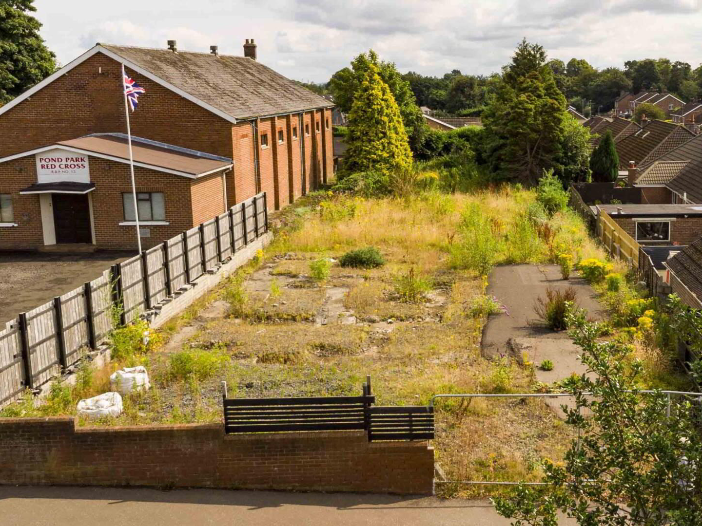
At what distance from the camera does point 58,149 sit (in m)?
26.0

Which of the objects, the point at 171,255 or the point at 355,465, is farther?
the point at 171,255

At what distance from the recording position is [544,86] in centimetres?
4224

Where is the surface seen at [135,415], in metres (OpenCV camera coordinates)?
(-3.46, 2.46, 12.92)

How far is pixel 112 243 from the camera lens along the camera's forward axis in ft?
87.3

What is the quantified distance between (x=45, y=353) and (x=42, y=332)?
1.28ft

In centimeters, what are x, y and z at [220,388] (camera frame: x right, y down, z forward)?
(-233, 225, 1424)

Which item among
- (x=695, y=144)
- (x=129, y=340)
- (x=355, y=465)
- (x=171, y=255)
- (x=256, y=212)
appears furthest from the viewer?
(x=695, y=144)

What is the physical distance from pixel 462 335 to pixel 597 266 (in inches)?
270

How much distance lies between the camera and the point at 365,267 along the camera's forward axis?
81.5ft

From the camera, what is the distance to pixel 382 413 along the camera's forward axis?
10578 mm

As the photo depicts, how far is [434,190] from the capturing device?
38.8 m

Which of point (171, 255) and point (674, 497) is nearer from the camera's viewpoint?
point (674, 497)

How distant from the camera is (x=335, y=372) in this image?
15.1m

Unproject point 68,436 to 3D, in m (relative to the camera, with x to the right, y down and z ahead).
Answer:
(-3.77, 2.33, 10.79)

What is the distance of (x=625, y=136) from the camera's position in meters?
63.3

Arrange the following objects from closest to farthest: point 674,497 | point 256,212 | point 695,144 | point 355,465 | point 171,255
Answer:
point 674,497 → point 355,465 → point 171,255 → point 256,212 → point 695,144

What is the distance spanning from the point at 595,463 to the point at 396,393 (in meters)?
7.81

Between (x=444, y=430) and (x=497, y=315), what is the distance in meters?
7.45

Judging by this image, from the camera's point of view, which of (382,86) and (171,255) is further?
(382,86)

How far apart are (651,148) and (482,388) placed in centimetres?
4218

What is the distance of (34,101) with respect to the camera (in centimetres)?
3065

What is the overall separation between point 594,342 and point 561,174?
38.2 m
